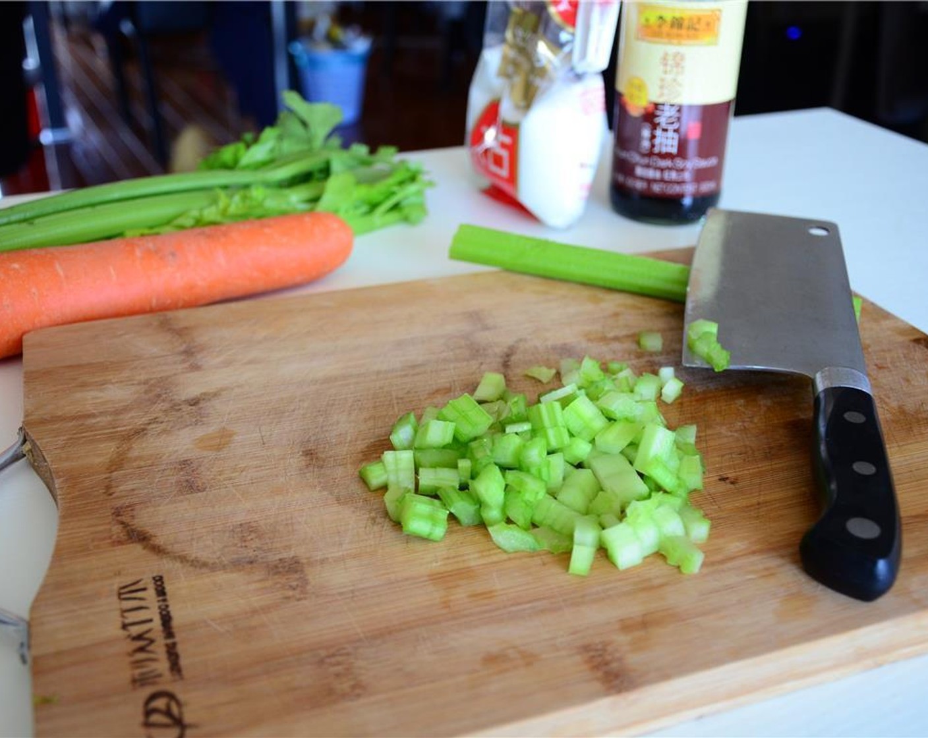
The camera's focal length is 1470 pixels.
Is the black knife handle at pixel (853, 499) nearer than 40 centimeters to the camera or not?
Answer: No.
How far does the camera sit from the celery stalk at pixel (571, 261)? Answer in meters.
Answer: 0.955
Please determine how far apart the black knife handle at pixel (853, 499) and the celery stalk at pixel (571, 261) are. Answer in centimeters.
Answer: 30.5
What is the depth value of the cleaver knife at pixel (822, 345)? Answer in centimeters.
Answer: 83.9
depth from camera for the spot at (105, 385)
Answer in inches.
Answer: 33.4
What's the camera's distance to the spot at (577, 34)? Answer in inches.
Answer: 38.5
